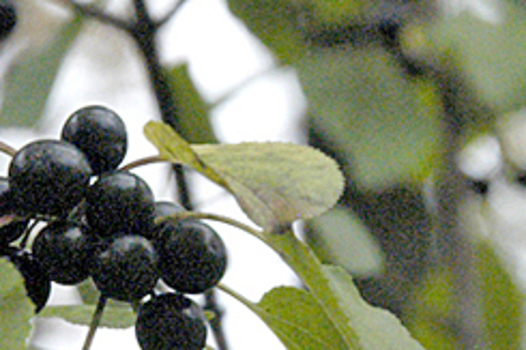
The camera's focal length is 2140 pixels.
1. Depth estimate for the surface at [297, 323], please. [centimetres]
Roughly 23 centimetres.
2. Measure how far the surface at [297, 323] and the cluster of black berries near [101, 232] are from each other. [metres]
The distance is about 0.02 metres.
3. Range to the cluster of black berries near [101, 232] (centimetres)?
About 23 centimetres from the camera.
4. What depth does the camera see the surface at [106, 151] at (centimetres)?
About 23 centimetres.
